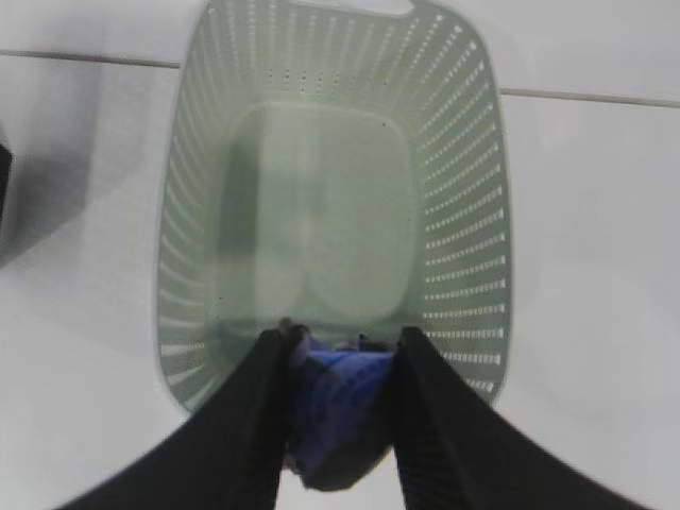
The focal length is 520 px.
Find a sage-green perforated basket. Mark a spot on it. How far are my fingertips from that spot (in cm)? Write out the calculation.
Where the fingertips would meet: at (336, 344), depth ≈ 12.1 cm
Sage-green perforated basket: at (469, 213), depth ≈ 27.7 cm
Ahead = object depth − fingertip depth = 27.7 − 12.1 = 15.6 cm
Right of the fingertips ≈ 6.9 cm
Down from the fingertips ≈ -3.7 cm
Distance = √(ahead² + right² + down²) = √(15.6² + 6.9² + (-3.7)²) = 17.5 cm
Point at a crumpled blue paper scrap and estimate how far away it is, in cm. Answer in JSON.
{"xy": [339, 410], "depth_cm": 9.9}
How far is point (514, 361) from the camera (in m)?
0.314
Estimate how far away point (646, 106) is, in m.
0.379
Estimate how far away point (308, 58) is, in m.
0.306
